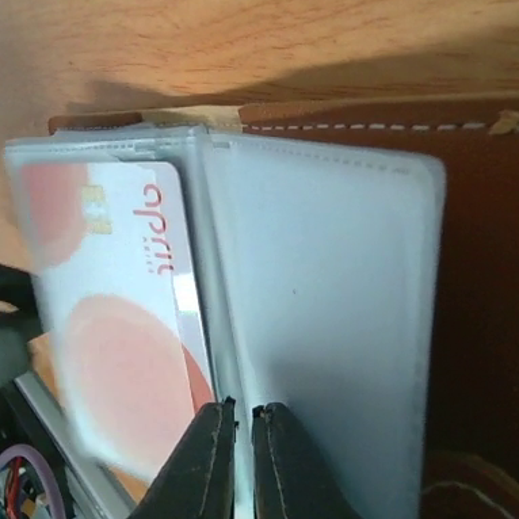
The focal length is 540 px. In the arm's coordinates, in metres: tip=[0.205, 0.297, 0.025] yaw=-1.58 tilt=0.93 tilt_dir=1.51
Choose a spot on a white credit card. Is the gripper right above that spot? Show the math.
White credit card: pixel (106, 221)
Spot straight below the gripper: (248, 427)
Offset right in the picture: about -0.049 m
Offset up in the picture: about 0.026 m
Picture right, in the arm's axes = (cos(yaw), sin(yaw)) = (cos(-1.58), sin(-1.58)) = (-0.009, -1.000)
Picture up, in the arm's axes = (-sin(yaw), cos(yaw)) = (1.000, -0.009)
Move = offset right * picture right + offset up * picture up = -0.049 * (-0.009, -1.000) + 0.026 * (1.000, -0.009) = (0.026, 0.049) m
Goal = tip + move = (0.205, 0.297) + (0.026, 0.049) = (0.231, 0.346) m
Distance to move = sqrt(0.026^2 + 0.049^2) = 0.055 m
Lined up (within 0.02 m)? 0.055 >= 0.02, so no
